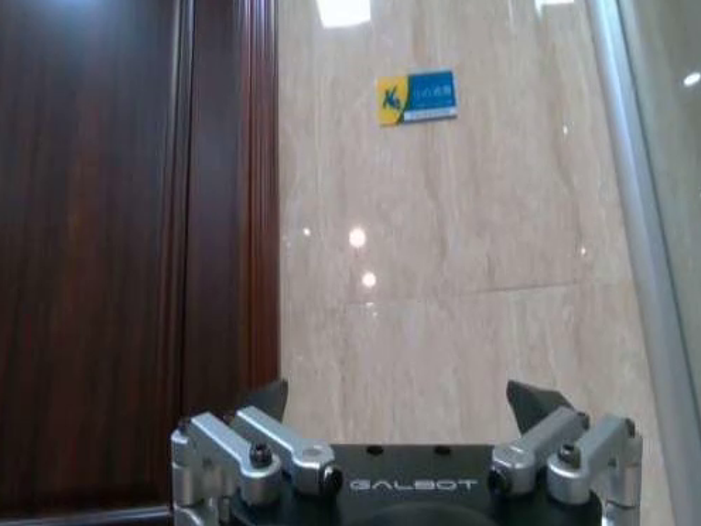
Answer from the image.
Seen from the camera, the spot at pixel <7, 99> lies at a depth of 85.5 centimeters.
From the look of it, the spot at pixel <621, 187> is 62.4 centimeters from the camera.
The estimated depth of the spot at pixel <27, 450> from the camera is 75.7 centimeters.
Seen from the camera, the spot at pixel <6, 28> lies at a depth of 88.1 centimeters.
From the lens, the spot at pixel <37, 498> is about 74.7 centimeters away.
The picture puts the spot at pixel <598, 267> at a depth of 60.7 centimeters.
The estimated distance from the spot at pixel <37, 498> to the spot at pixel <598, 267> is 87.9 centimeters.
